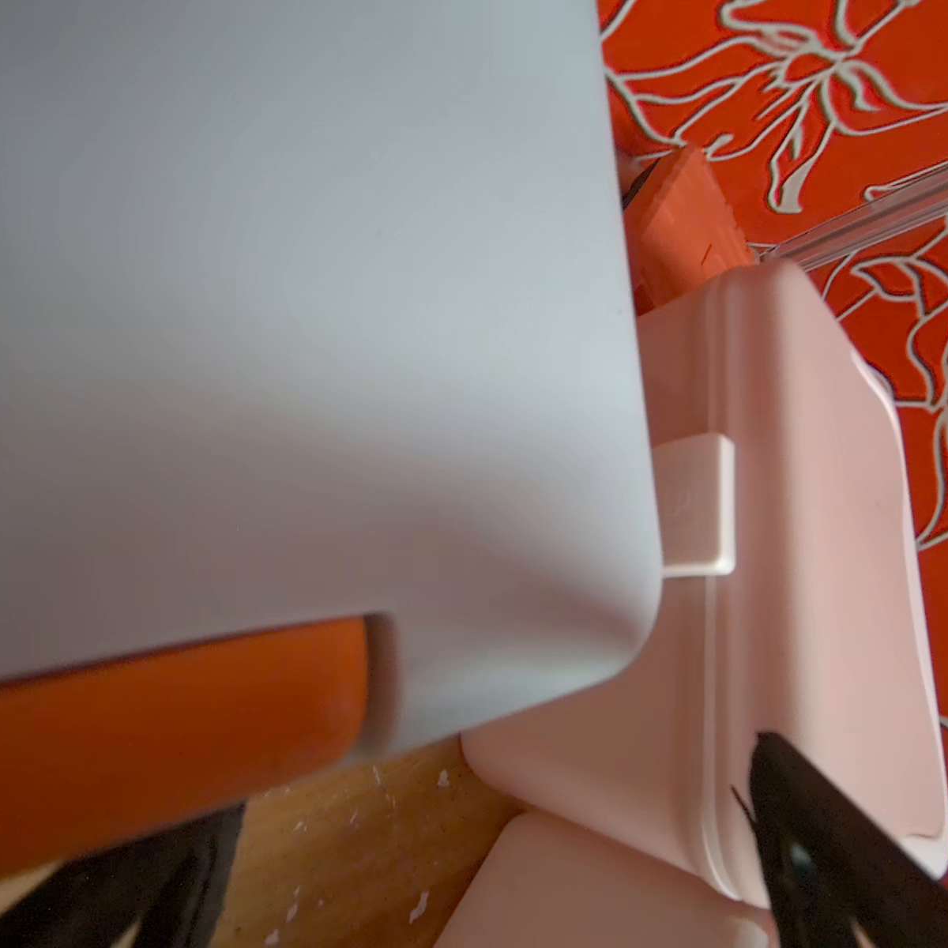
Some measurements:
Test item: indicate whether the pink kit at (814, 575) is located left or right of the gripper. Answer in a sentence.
To center on the pink kit at (814, 575), the arm must translate right.
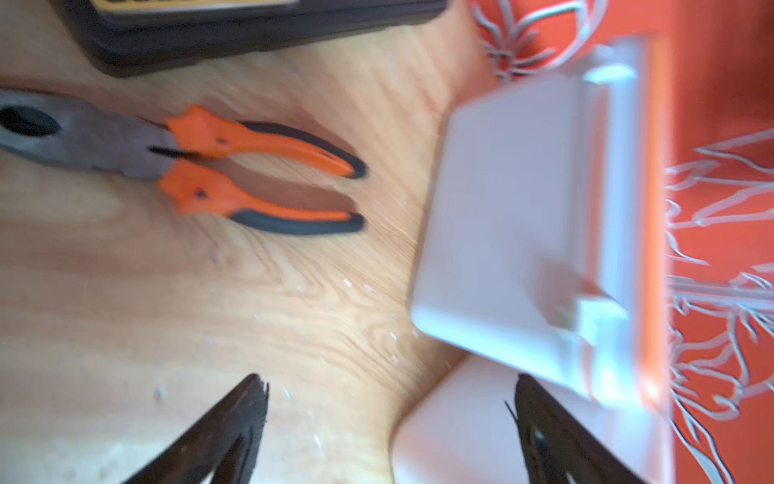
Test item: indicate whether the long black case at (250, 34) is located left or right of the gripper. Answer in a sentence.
To center on the long black case at (250, 34), the arm must translate left.
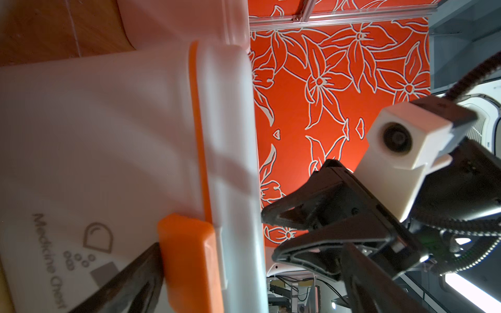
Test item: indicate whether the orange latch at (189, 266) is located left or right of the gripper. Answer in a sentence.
To center on the orange latch at (189, 266), the arm must translate left.
